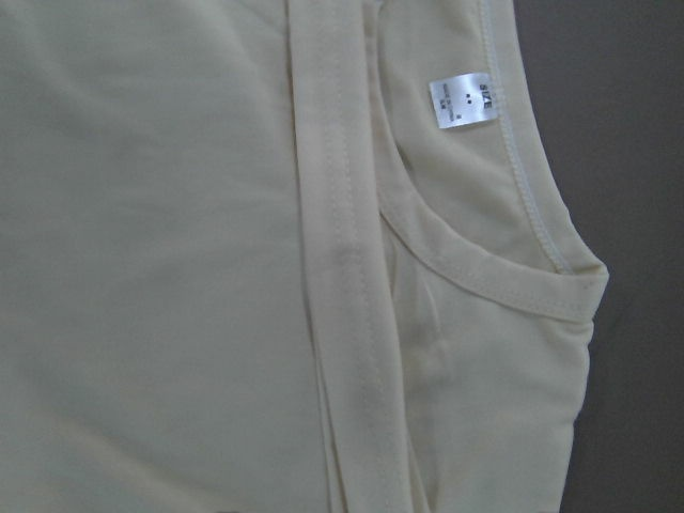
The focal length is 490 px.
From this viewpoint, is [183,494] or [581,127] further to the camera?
[581,127]

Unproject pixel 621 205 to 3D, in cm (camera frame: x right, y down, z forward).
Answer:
(11.7, -2.1, 20.9)

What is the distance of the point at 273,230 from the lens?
0.640 ft

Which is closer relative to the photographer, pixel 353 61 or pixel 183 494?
pixel 183 494

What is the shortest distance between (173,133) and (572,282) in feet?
0.557

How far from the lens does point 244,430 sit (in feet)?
0.612

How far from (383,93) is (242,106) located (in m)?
0.057

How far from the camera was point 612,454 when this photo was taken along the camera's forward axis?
19.8 cm

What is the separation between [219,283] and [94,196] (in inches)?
2.35

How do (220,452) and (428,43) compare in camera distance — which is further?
(428,43)

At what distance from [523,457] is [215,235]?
0.148 meters

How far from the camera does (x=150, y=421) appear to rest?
7.27 inches

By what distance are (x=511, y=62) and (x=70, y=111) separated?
182mm

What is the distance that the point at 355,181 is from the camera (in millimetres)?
198

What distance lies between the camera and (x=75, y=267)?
0.620 feet

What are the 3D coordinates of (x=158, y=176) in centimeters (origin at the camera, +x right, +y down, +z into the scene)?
(-7.3, -3.1, 19.5)

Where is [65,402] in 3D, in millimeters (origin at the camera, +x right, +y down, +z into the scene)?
(-103, 55, 183)

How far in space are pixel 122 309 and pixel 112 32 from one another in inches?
4.35

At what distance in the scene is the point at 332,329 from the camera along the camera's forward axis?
0.627ft

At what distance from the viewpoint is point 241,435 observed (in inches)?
7.33

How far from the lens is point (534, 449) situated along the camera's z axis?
193 millimetres
